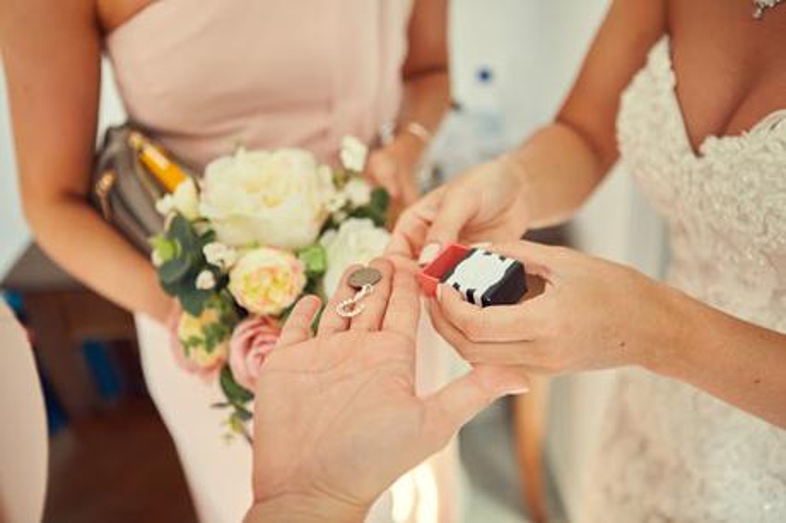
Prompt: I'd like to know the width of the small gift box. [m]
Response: 0.039 meters

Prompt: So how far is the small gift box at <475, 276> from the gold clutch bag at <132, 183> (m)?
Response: 0.399 meters

